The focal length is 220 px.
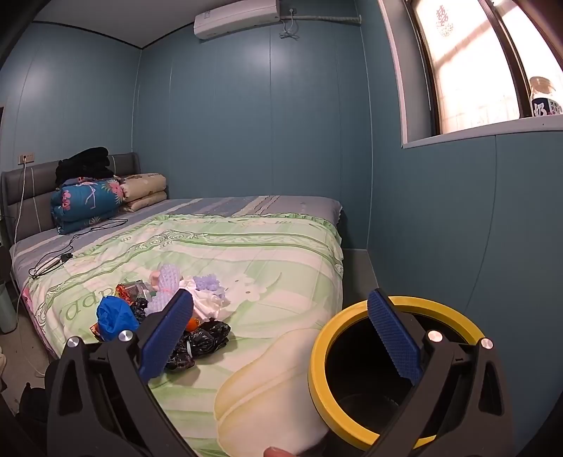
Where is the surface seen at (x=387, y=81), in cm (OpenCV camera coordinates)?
(61.0, -84.2, 91.3)

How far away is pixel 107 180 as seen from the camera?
4.354ft

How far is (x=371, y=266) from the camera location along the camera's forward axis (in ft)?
5.080

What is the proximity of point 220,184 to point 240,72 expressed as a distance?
1.134 meters

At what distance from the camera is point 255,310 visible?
349 millimetres

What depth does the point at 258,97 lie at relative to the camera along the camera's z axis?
5.486ft

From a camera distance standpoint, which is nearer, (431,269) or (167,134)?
(431,269)

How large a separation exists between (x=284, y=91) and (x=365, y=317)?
1.864 m

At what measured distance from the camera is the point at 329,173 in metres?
1.734

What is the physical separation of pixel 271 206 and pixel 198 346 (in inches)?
48.16

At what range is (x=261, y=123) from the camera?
1.738 metres

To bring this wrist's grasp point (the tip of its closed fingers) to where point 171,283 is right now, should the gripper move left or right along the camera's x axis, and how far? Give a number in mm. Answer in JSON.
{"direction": "left", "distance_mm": 182}

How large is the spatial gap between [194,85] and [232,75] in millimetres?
441

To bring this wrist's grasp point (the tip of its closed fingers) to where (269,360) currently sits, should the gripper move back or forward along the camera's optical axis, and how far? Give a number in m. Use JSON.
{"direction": "forward", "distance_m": 0.123}

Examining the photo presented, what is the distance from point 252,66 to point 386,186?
1593mm

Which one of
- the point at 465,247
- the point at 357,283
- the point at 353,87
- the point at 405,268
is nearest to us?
the point at 465,247

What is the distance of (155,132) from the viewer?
2.000 metres

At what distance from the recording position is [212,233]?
81.3 centimetres

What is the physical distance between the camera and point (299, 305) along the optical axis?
1.214ft

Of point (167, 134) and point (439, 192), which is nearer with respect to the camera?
point (439, 192)

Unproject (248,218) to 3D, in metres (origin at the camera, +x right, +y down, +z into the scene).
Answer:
(-0.143, -0.044, 0.953)

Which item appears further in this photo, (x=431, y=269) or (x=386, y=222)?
(x=386, y=222)

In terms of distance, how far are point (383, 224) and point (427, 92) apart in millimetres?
856

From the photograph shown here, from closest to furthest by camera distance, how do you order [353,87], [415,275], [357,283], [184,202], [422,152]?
[422,152], [415,275], [357,283], [353,87], [184,202]

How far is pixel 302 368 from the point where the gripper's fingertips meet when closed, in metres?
0.193

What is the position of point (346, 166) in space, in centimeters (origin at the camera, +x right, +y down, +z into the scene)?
(54.1, -51.2, 168.3)

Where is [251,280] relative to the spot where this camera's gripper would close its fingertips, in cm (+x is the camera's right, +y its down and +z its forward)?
(-6.6, 7.6, 32.9)
